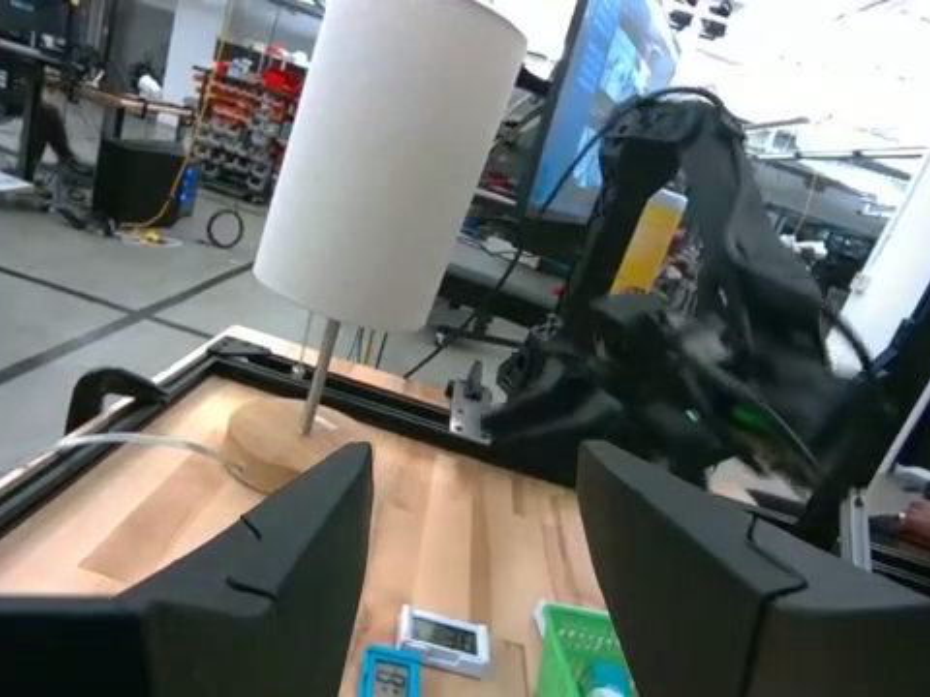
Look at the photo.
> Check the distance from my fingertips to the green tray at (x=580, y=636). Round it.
around 36 centimetres
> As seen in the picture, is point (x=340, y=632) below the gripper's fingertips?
yes
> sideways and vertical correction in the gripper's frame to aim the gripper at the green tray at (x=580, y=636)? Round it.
right 9 centimetres, down 26 centimetres
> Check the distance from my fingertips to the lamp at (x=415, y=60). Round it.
around 30 centimetres
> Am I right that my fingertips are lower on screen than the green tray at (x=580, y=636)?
no
